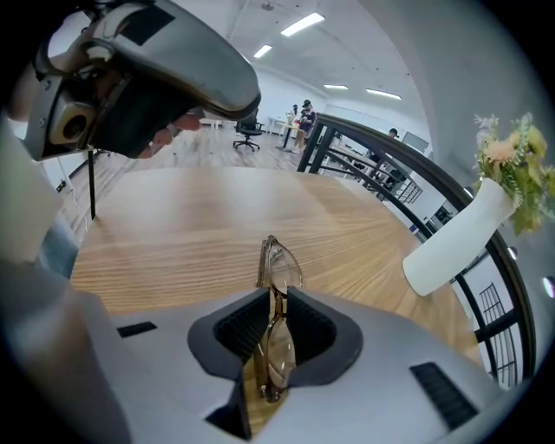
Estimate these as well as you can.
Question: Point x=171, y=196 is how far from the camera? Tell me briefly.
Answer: Somewhere near 17.3 cm.

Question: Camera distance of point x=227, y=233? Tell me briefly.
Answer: 15.8 cm from the camera.

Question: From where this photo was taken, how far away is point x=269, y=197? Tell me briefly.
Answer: It's about 23.9 cm away.

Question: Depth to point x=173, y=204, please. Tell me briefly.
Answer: About 16.4 cm.

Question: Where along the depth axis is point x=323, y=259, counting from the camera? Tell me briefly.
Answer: Somewhere near 16.9 cm.

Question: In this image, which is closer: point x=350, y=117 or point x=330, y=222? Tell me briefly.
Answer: Pretty sure it's point x=330, y=222.

